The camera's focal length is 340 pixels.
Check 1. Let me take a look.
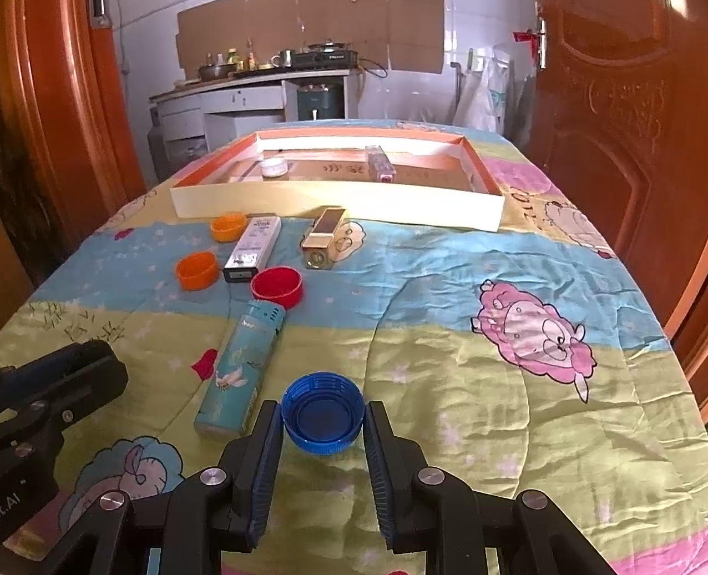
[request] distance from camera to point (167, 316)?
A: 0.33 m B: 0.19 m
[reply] B
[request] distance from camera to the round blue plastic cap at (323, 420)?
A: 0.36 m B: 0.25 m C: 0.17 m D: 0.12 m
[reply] D
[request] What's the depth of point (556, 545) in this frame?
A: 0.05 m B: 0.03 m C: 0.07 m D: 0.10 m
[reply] A
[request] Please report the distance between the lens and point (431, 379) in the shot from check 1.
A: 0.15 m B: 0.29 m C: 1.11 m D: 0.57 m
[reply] A
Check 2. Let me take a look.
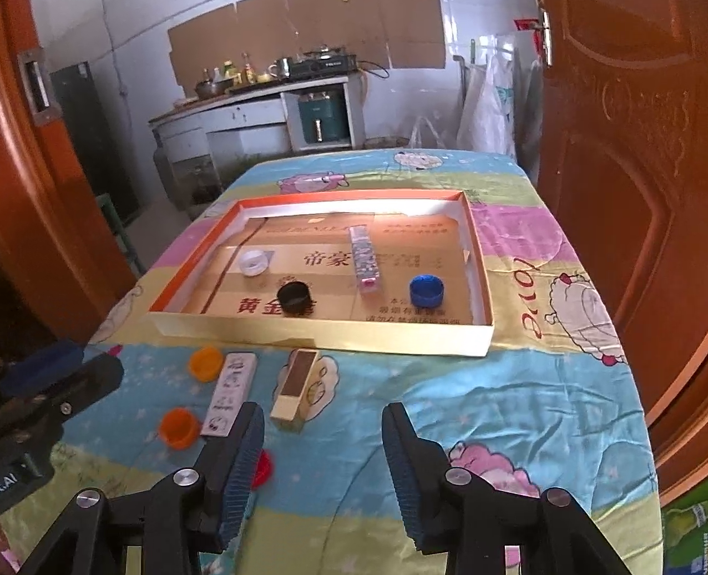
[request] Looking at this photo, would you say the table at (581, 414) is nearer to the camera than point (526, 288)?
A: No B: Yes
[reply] B
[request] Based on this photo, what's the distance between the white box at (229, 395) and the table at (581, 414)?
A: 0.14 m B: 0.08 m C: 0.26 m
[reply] C
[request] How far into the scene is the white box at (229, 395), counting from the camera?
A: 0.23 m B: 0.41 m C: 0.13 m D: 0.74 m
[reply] A
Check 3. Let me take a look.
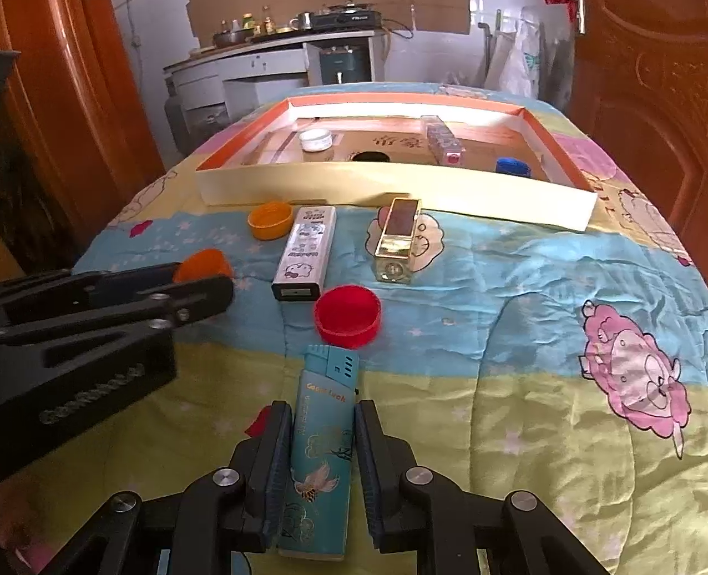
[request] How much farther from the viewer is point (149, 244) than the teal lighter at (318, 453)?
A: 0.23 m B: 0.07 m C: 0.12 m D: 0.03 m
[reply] C
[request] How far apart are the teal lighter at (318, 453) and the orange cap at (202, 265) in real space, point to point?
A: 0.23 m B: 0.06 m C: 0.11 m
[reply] C
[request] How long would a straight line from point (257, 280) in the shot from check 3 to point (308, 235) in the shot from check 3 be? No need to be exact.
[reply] 0.04 m
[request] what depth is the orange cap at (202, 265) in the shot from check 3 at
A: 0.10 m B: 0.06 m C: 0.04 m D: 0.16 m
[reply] D
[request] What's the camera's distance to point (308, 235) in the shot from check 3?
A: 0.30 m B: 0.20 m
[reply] B
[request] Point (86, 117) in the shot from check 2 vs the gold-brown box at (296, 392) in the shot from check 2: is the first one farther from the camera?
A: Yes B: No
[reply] A
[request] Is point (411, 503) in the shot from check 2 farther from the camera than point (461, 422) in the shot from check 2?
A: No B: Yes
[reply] A
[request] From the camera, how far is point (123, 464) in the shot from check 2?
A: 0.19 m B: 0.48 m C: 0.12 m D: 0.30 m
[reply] A
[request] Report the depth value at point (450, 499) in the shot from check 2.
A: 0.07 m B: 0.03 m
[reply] A
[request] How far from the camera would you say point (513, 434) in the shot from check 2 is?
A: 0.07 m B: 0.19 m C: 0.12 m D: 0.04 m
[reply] B
